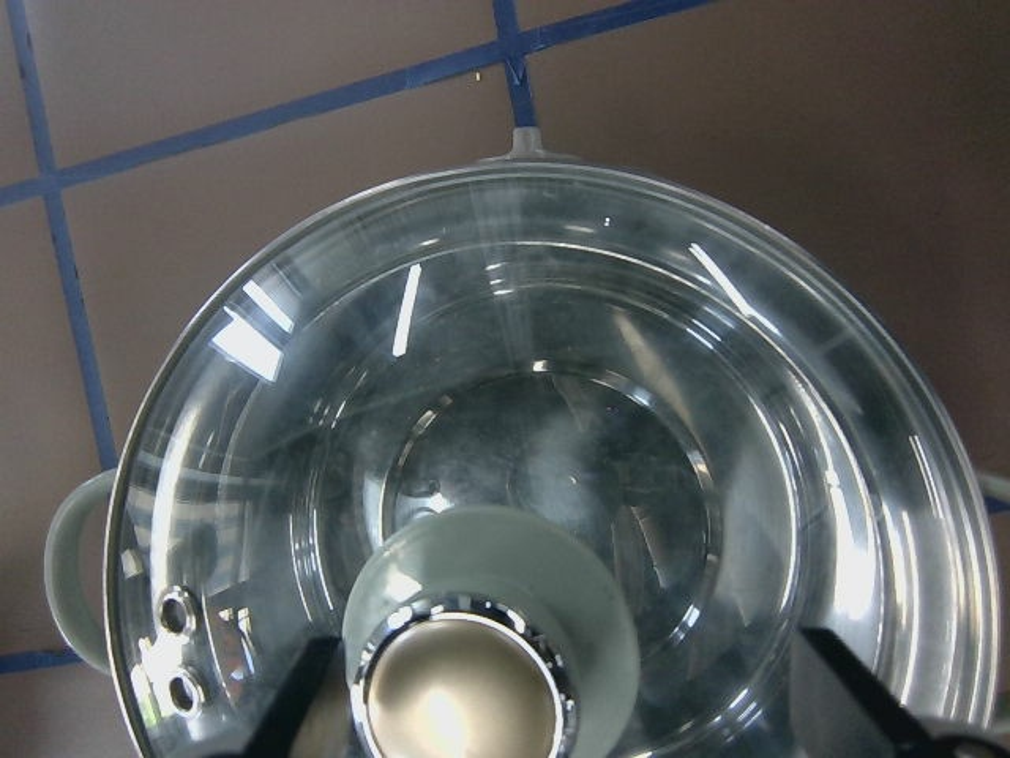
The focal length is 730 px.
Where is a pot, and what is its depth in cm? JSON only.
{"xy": [654, 438], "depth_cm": 28.0}
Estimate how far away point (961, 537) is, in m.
0.181
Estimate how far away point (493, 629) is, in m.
0.132
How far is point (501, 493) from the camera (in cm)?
29.4
